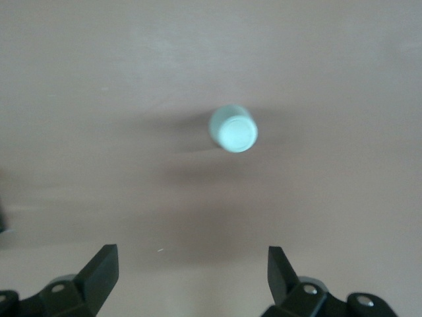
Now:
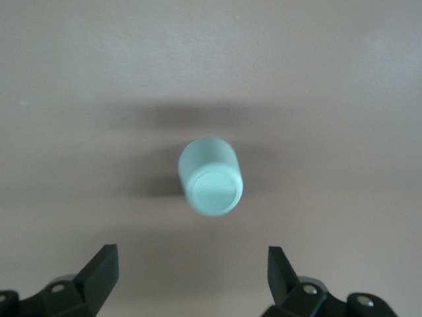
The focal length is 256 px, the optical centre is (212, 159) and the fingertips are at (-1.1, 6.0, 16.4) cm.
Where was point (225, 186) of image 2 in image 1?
[243, 130]
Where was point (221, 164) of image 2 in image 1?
[241, 116]
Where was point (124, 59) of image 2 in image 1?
[168, 53]
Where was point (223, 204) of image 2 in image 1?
[243, 142]
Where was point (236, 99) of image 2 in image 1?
[248, 75]
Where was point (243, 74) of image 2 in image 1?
[252, 57]
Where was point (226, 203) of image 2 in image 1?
[245, 141]
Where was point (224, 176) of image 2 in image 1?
[243, 123]
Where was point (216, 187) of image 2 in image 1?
[237, 130]
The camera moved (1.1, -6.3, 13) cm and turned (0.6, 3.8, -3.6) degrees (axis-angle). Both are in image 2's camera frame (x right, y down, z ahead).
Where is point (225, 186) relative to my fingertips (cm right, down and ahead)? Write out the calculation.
Same point in image 1: (243, 130)
Lens distortion: small
Corrected for the turn = (243, 130) rotated by (-0.6, -3.8, 3.6) degrees = (228, 134)
Disparity in y = 134 − 186 = -52 px
Pixels from centre = 134 − 159 = -25 px
Depth = (focal length × move down − pixels from centre × move ahead) ÷ disparity = (256 × (-6.3) − (-25) × 13) ÷ (-52) = (-1612.8 − (-325)) ÷ (-52) = -1287.8 ÷ (-52) = 24.8 cm
Right of the camera = (x − centre x) × depth ÷ focal length = (225 − 212) × 24.8 ÷ 256 = 1.3 cm
Down from the camera = (y − centre y) × depth ÷ focal length = (186 − 159) × 24.8 ÷ 256 = 2.6 cm
From the fingertips = (right, down, depth) − fingertips = (1.3, 2.6, 24.8) − (-1.1, 6.0, 16.4) = (2.4, -3.4, 8.4) cm
Between the fingers? no
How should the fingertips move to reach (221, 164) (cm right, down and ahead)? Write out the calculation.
Same point in image 1: (241, 116)
Lens distortion: small
Corrected for the turn = (241, 116) rotated by (-0.6, -3.8, 3.6) degrees = (226, 120)
Disparity in y = 120 − 164 = -44 px
Pixels from centre = 120 − 159 = -39 px
Depth = (focal length × move down − pixels from centre × move ahead) ÷ disparity = (256 × (-6.3) − (-39) × 13) ÷ (-44) = (-1612.8 − (-507)) ÷ (-44) = -1105.8 ÷ (-44) = 25.1 cm
Right of the camera = (x − centre x) × depth ÷ focal length = (221 − 212) × 25.1 ÷ 256 = 0.9 cm
Down from the camera = (y − centre y) × depth ÷ focal length = (164 − 159) × 25.1 ÷ 256 = 0.5 cm
From the fingertips = (right, down, depth) − fingertips = (0.9, 0.5, 25.1) − (-1.1, 6.0, 16.4) = (2.0, -5.5, 8.7) cm
Between the fingers? no
